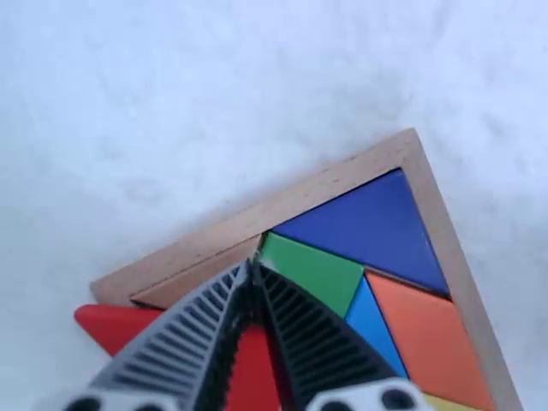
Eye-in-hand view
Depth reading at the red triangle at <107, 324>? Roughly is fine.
0.13 metres
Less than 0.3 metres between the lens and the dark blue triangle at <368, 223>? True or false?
True
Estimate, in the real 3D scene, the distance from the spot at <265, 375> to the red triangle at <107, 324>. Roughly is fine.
0.06 metres
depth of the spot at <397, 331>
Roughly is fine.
0.13 metres
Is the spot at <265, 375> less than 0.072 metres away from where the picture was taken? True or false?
False
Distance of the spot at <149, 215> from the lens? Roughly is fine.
0.13 metres
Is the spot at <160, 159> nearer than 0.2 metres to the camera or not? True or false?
True
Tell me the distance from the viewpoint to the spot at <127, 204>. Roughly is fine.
0.13 metres
